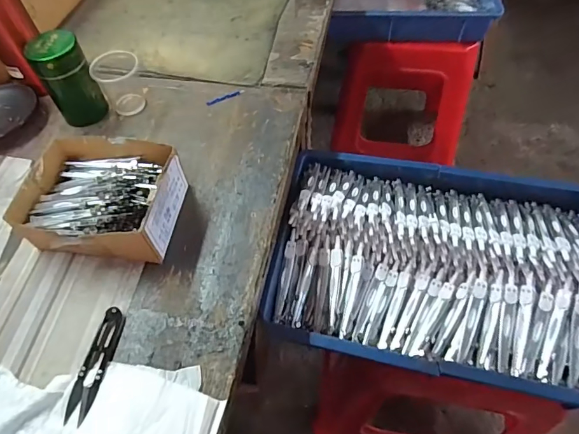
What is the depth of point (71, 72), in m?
0.531
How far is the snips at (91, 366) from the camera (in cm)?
39.1
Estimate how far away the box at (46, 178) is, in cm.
46.7
